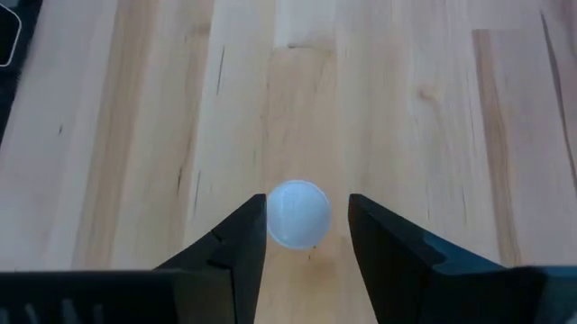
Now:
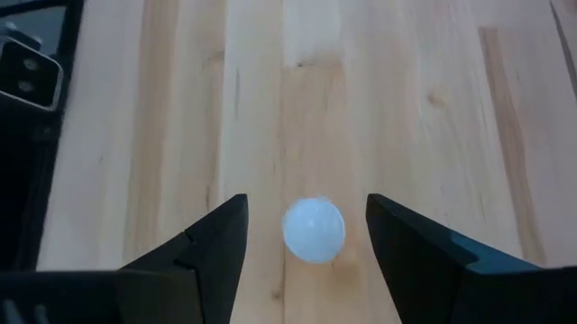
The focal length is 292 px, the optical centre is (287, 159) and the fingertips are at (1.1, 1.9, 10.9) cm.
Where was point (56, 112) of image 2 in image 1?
[10, 69]
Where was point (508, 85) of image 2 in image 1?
[496, 88]
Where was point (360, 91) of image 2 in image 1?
[351, 80]
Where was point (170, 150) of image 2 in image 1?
[142, 126]
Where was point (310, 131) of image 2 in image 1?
[297, 117]
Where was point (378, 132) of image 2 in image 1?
[366, 125]
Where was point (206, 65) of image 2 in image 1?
[189, 38]
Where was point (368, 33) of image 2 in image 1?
[363, 22]
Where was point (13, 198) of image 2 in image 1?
out of view
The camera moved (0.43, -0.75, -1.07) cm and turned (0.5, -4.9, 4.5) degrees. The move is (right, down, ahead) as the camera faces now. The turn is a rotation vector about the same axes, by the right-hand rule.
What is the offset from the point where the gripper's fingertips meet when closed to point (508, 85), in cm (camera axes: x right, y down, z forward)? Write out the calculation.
Same point in image 1: (496, 88)
Lens distortion: small
Corrected for the turn = (496, 88) rotated by (-0.5, 4.9, -4.5) degrees = (529, 68)
Disparity in x = 529 - 508 = 21 px
Pixels from centre = 529 - 287 = 242 px
Depth = (focal length · move right - pixels from centre · move ahead) / disparity = (292 · 0.43 - 242 · (-1.07)) / 21 = (125.56 - (-258.94)) / 21 = 384.5 / 21 = 18.3 cm
Right of the camera ≈ 14.1 cm
Down from the camera ≈ -4.7 cm
From the fingertips = (right, down, depth) - fingertips = (14.1, -4.7, 18.3) - (1.1, 1.9, 10.9) = (13.0, -6.6, 7.4) cm
If I closed now, would that point be between the fingertips? no
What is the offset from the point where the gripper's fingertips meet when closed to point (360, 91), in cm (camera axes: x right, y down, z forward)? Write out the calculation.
Same point in image 1: (351, 80)
Lens distortion: small
Corrected for the turn = (351, 80) rotated by (-0.5, 4.9, -4.5) degrees = (371, 75)
Disparity in y = 75 - 91 = -16 px
Pixels from centre = 75 - 159 = -84 px
Depth = (focal length · move down - pixels from centre · move ahead) / disparity = (292 · (-0.75) - (-84) · (-1.07)) / (-16) = (-219 - 89.88) / (-16) = -308.88 / (-16) = 19.3 cm
Right of the camera = (x - centre x) · depth / focal length = (360 - 287) · 19.3 / 292 = 4.8 cm
Down from the camera = (y - centre y) · depth / focal length = (91 - 159) · 19.3 / 292 = -4.5 cm
From the fingertips = (right, down, depth) - fingertips = (4.8, -4.5, 19.3) - (1.1, 1.9, 10.9) = (3.7, -6.4, 8.4) cm
If I closed now, would that point be between the fingertips? no
